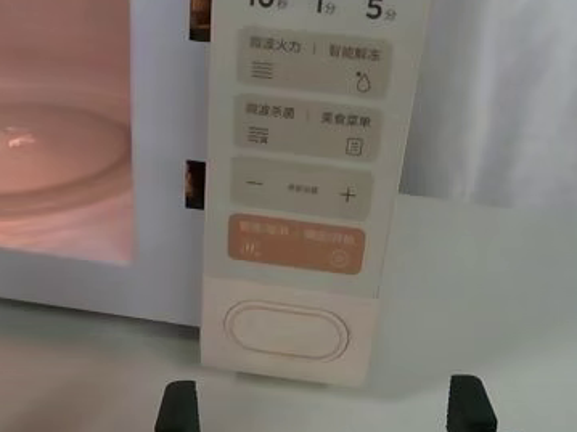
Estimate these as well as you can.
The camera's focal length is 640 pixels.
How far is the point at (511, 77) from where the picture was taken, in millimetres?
573 mm.
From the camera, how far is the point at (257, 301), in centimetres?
29.0 cm.
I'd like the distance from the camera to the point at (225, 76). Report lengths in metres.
0.245 m.
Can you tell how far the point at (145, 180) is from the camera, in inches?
11.3 in.
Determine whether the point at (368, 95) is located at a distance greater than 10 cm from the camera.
Yep.
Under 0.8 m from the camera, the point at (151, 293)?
Yep.
